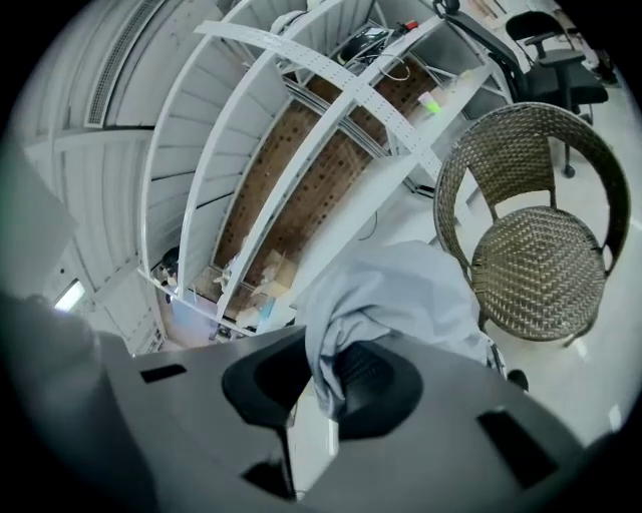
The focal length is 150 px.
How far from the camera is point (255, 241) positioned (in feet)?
2.623

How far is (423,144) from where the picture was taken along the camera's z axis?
1.850 feet

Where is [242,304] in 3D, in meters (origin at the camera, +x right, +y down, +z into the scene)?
(-1.250, 0.766, 2.020)

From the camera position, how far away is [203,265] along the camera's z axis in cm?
132.0

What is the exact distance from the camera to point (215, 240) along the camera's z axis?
54.38 inches

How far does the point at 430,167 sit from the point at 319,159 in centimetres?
86.8

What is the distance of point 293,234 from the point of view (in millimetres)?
1498

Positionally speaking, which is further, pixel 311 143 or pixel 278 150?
pixel 278 150

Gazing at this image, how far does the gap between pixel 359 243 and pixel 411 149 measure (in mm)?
973

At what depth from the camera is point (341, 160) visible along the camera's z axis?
1165 millimetres

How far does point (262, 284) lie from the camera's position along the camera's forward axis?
1104 mm

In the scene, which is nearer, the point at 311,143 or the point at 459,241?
the point at 311,143

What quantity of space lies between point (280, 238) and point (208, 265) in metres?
0.951

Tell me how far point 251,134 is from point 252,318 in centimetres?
155.1

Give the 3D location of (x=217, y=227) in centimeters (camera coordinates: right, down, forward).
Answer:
(-104.1, -23.6, 125.4)

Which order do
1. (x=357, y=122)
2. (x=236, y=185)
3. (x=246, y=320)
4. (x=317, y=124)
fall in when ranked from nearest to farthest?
(x=317, y=124) < (x=357, y=122) < (x=236, y=185) < (x=246, y=320)

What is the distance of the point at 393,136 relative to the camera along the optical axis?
64.3 cm

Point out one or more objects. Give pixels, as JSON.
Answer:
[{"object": "grey garment", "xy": [397, 295]}]
